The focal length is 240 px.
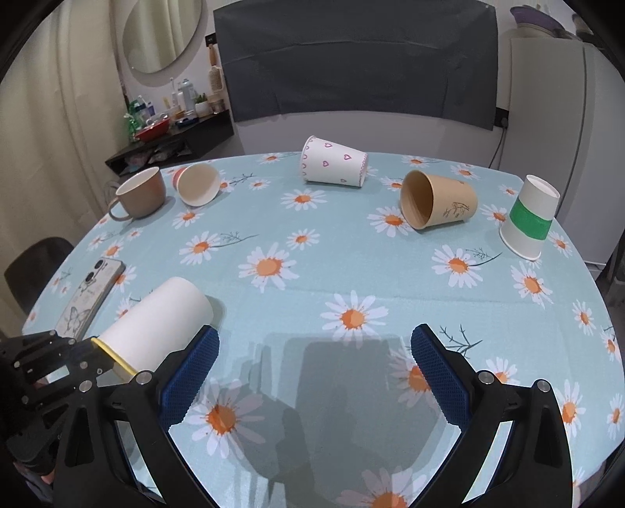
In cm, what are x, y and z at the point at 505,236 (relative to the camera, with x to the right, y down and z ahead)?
(25.4, -3.1, 23.8)

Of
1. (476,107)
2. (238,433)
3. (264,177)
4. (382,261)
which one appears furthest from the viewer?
(476,107)

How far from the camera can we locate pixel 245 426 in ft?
0.447

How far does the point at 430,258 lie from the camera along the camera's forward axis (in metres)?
0.234

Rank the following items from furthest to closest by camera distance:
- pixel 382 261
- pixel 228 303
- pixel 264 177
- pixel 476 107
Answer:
pixel 476 107 → pixel 264 177 → pixel 382 261 → pixel 228 303

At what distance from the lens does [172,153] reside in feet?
2.879

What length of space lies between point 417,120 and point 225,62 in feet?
2.834

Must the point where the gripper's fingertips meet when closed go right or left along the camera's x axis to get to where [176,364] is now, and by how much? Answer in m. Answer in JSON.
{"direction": "left", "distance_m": 0.053}

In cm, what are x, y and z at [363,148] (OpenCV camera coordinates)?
(22.1, -47.2, 92.3)

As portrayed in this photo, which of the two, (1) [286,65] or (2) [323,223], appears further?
(1) [286,65]

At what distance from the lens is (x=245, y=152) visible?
1069 millimetres

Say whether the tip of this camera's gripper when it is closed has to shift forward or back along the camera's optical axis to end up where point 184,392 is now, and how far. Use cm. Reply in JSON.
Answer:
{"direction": "back", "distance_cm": 5.8}

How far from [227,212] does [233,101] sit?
874 mm

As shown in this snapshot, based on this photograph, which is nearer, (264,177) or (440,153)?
(264,177)

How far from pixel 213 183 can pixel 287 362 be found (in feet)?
1.061

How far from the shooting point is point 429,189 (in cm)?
26.5

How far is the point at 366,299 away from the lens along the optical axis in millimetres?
208

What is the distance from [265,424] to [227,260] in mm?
179

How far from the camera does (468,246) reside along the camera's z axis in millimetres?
241

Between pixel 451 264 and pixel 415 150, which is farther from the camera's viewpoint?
pixel 415 150

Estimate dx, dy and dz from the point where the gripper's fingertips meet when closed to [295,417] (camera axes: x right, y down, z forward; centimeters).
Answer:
(-1.2, 7.2, 1.1)

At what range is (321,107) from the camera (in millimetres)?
833

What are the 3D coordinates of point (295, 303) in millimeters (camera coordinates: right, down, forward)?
(-15, 38, 212)

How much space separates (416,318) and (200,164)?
0.364 m

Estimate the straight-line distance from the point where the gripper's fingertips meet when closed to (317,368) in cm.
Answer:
5.8

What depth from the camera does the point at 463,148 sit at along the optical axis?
79.1cm

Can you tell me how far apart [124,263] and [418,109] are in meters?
1.029
